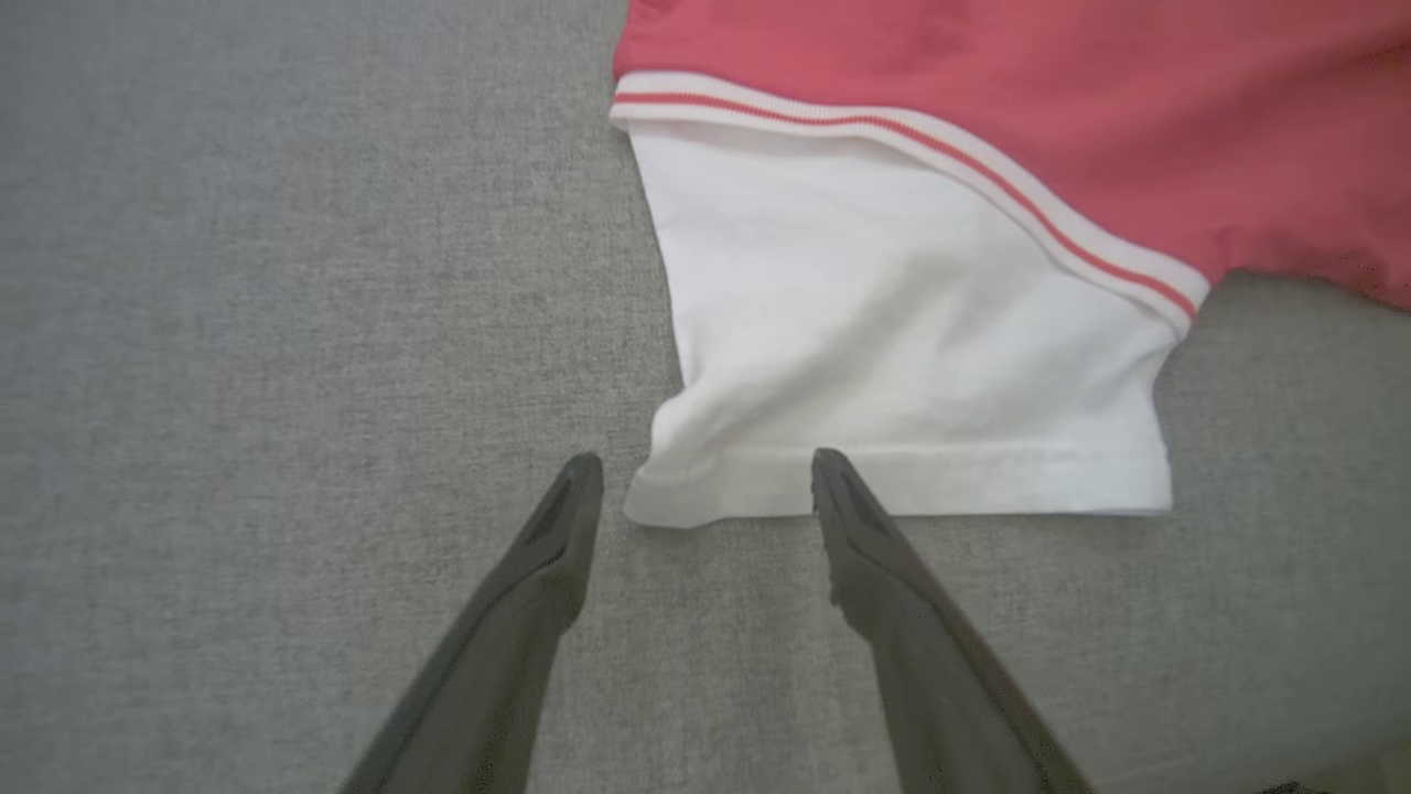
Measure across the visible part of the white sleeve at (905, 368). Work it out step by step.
Physical size ≈ 8.7 cm
Edges: (903, 156), (907, 515)
Size in the image = √((907 − 903)² + (515 − 156)²) = 359 px
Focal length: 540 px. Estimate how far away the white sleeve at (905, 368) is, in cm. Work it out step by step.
Depth = focal length × physical size ÷ size in the image = 540 × 8.7 ÷ 359 = 13.1 cm
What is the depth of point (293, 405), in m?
0.114
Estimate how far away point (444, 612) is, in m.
0.109
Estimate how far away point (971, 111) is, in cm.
13.8
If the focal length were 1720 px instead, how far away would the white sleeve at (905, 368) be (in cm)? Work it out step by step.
Depth = focal length × physical size ÷ size in the image = 1720 × 8.7 ÷ 359 = 41.7 cm
